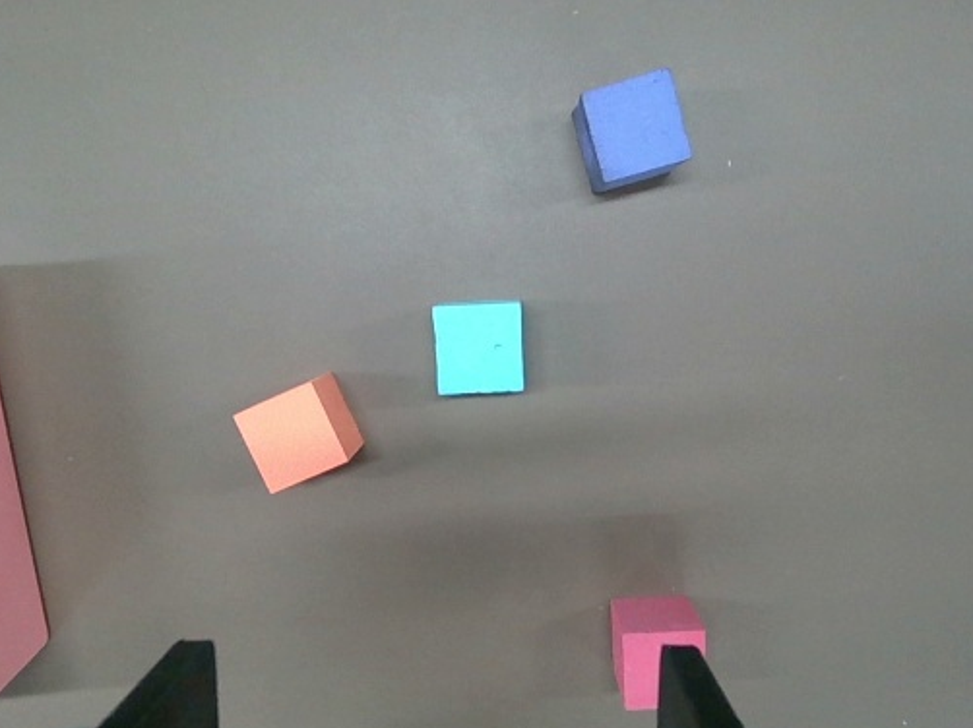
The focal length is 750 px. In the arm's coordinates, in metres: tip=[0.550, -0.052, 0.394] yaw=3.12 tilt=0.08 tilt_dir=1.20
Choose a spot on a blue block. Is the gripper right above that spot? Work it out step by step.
Blue block: at (627, 122)
Where the gripper would land: (486, 390)
Offset right in the picture ≈ 0.093 m
Offset up in the picture ≈ 0.170 m
Picture right, in the arm's axes = (cos(yaw), sin(yaw)) = (cos(3.12), sin(3.12)) = (-1.000, 0.022)
Picture up, in the arm's axes = (-sin(yaw), cos(yaw)) = (-0.022, -1.000)
Move = offset right × picture right + offset up × picture up = 0.093 × (-1.000, 0.022) + 0.170 × (-0.022, -1.000) = (-0.097, -0.168) m
Goal = tip + move = (0.550, -0.052) + (-0.097, -0.168) = (0.453, -0.220) m
Distance to move = √((-0.097)² + (-0.168)²) = 0.194 m
Lined up (within 0.02 m)? 0.194 ≥ 0.02, so no
